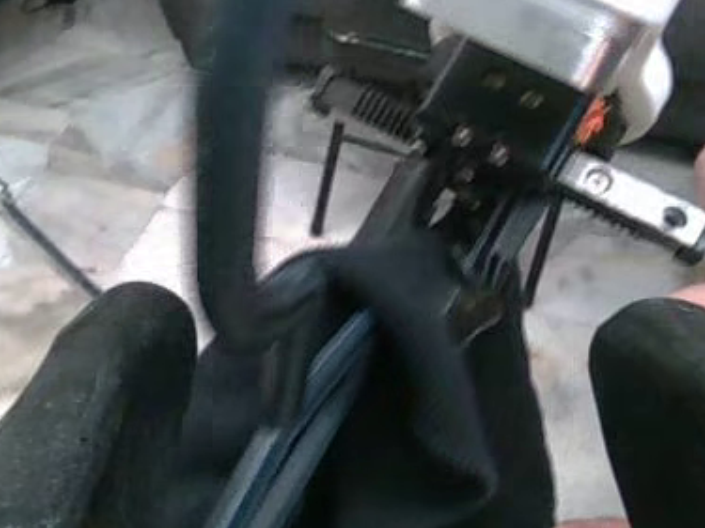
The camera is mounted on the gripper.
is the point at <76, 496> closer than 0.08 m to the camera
Yes
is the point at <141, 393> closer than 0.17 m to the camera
Yes
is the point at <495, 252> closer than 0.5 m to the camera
Yes
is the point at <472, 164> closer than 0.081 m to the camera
No
